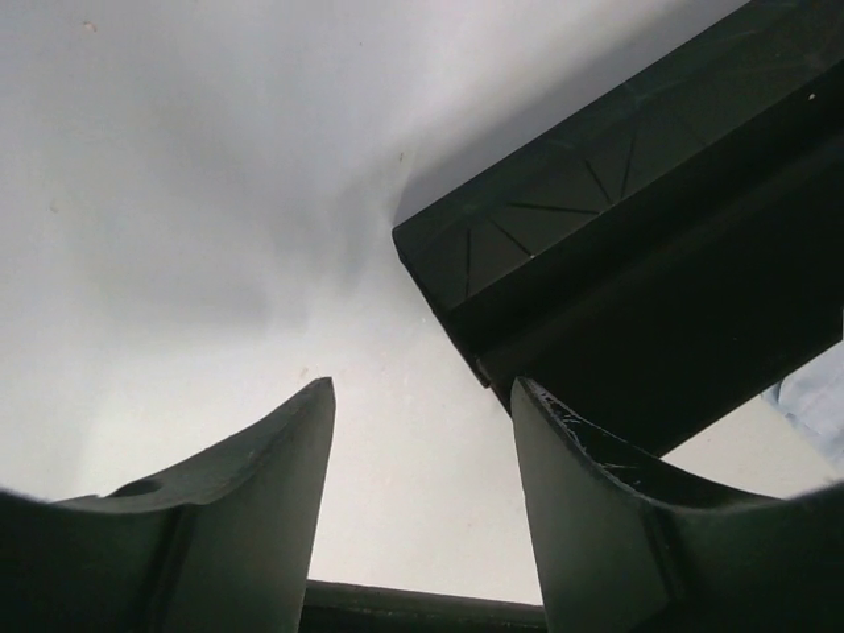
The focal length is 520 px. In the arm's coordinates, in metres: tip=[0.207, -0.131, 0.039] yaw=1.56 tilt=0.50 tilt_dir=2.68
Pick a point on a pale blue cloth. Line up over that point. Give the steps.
Pale blue cloth: at (810, 396)
Spot straight below the gripper: (400, 334)
Gap right in the picture ≈ 0.194 m
Gap up in the picture ≈ -0.057 m
Picture right, in the arm's axes = (cos(yaw), sin(yaw)) = (cos(1.56), sin(1.56)) = (0.011, 1.000)
Picture up, in the arm's axes = (-sin(yaw), cos(yaw)) = (-1.000, 0.011)
Move = gap right * picture right + gap up * picture up = 0.194 * (0.011, 1.000) + (-0.057) * (-1.000, 0.011) = (0.059, 0.193) m
New position = tip + move = (0.207, -0.131) + (0.059, 0.193) = (0.266, 0.062) m
Distance to move = sqrt(0.059^2 + 0.193^2) = 0.202 m
Lined up before the move (within 0.02 m)? 0.202 >= 0.02, so no
